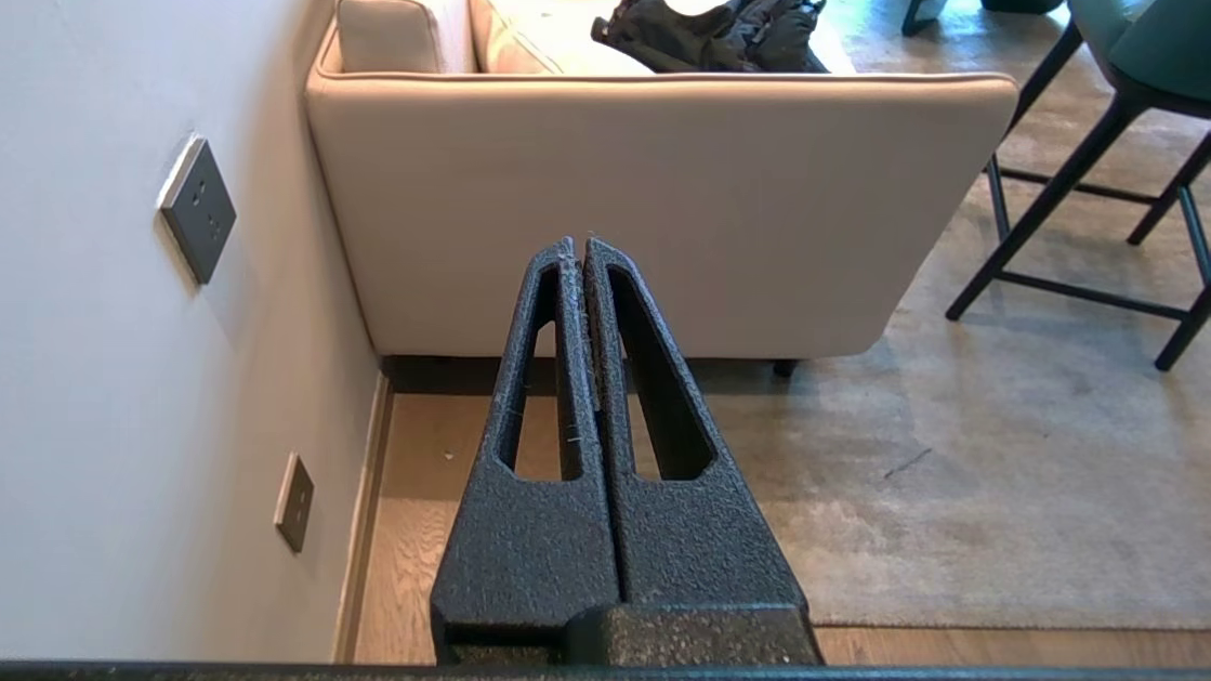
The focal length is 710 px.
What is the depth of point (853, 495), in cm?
117.6
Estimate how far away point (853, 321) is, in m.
1.106
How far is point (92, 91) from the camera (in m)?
0.424
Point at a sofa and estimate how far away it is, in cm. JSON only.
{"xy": [659, 215], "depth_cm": 93.7}
